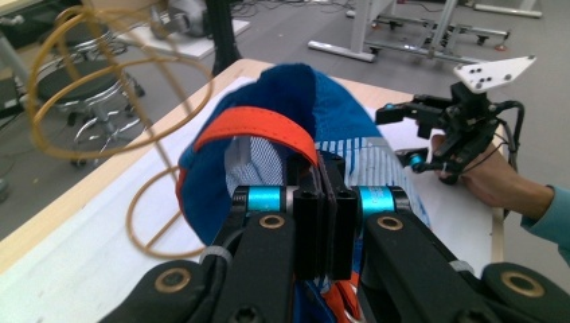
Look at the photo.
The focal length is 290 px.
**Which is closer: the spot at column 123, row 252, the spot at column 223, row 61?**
the spot at column 123, row 252

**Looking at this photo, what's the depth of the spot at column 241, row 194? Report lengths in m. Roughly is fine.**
0.1 metres

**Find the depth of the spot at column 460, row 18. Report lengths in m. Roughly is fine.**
2.5 metres

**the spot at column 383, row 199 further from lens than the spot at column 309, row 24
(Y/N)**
N

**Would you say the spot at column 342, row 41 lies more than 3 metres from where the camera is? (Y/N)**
N

